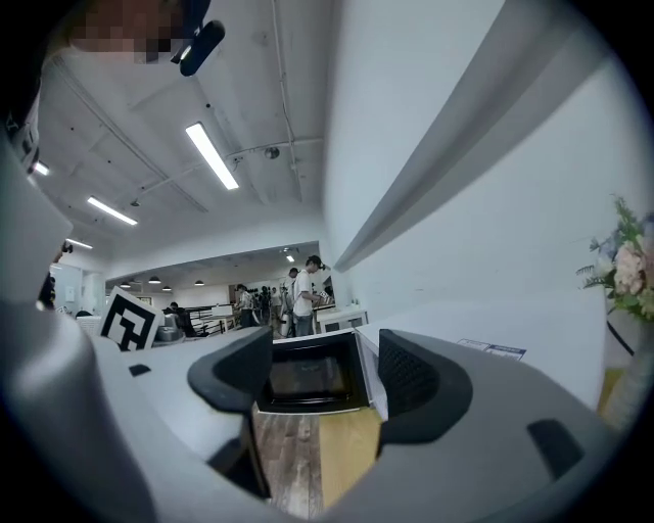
Operator: How far does the camera sit from pixel <252, 146>?
Robot: 184 centimeters
Operator: How far are pixel <218, 184> and pixel <249, 123> from each other?
Robot: 145 centimeters
Operator: Of pixel <194, 222> and pixel <323, 152>, which is a longer way from the camera?
Robot: pixel <194, 222>
Operator: Report the depth value at pixel <249, 123>.
Robot: 149 centimeters
